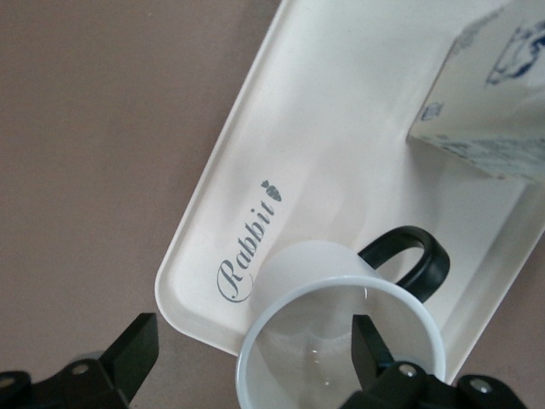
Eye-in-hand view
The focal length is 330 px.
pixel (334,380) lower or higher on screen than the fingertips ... lower
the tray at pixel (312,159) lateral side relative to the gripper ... right
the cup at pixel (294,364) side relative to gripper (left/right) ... right
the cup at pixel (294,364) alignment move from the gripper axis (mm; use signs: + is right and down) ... 23, 52
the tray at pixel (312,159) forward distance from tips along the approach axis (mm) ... 63
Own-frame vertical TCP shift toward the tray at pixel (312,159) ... up
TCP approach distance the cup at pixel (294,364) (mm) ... 60
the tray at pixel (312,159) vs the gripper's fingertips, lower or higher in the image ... higher
